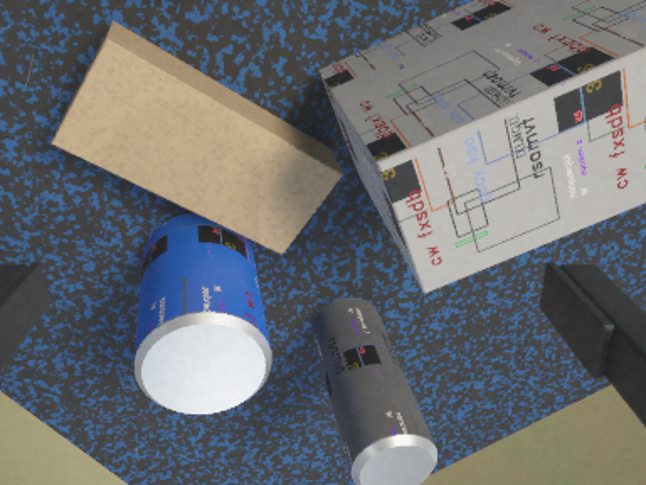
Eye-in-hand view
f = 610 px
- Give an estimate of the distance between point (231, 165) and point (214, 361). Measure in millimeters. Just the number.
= 108
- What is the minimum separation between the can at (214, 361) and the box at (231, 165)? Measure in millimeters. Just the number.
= 10
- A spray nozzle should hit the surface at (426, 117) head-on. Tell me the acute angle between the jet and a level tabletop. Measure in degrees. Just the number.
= 0
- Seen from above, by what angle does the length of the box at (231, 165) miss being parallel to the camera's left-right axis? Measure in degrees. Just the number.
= 36
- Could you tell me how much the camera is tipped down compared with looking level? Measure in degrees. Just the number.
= 55
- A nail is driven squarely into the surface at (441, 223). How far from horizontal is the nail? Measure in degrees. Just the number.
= 90
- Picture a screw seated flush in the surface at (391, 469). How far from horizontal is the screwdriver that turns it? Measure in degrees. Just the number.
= 90
